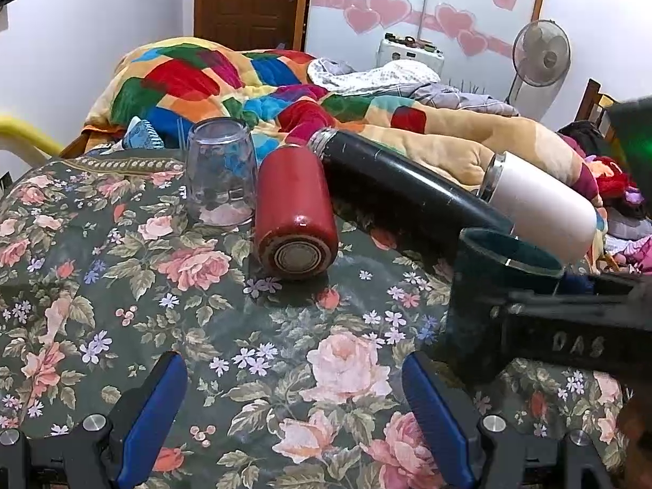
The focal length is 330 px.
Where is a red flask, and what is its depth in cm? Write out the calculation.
Location: (294, 212)
Edges: (255, 217), (332, 208)
Size in the image = √((332 - 255)² + (217 - 208)²) = 78 px
Real size ≈ 5.7 cm
Depth = focal length · real size / size in the image = 330 · 5.7 / 78 = 24.1 cm
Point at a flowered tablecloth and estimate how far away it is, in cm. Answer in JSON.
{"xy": [133, 300], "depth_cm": 23.6}
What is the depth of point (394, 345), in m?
0.225
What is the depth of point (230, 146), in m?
0.260
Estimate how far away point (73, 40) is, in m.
1.010
